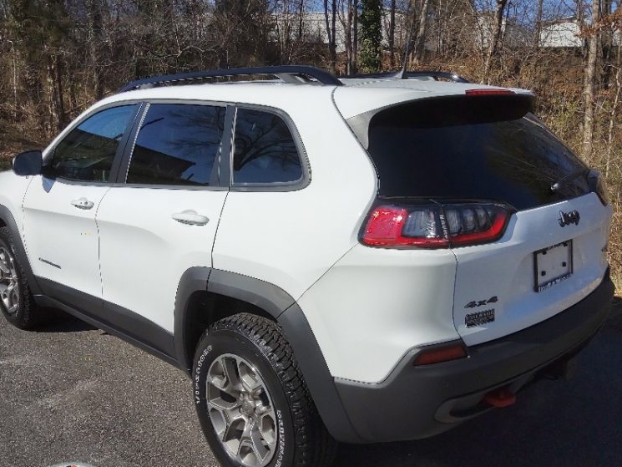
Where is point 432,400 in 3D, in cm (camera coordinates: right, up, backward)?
(45, -61, -237)

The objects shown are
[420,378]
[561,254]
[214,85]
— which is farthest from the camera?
[214,85]

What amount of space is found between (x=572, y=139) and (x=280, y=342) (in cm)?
593

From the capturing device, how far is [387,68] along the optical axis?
902 inches

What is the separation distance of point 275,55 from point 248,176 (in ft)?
72.2

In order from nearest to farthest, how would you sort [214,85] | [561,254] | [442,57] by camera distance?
[561,254]
[214,85]
[442,57]

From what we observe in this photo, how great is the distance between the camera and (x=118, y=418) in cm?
355

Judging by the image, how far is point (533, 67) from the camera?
14166 mm

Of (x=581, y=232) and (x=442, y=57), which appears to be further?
(x=442, y=57)

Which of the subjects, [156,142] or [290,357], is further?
[156,142]

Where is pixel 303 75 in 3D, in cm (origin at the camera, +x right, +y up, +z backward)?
(-4, 76, -313)

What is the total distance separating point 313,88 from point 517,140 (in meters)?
0.96

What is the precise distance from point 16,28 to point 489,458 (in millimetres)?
17900

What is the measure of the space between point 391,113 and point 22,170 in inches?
108

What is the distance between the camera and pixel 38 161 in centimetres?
427

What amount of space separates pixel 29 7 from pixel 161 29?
141 inches

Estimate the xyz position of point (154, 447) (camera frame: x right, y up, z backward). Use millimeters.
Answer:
(-786, -1076, -3257)

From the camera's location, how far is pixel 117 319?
3663mm

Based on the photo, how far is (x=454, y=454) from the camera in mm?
3180

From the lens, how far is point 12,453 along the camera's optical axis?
3.19 metres

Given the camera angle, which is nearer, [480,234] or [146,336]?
[480,234]

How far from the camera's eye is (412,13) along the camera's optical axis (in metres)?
22.9

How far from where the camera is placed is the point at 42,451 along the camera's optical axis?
126 inches
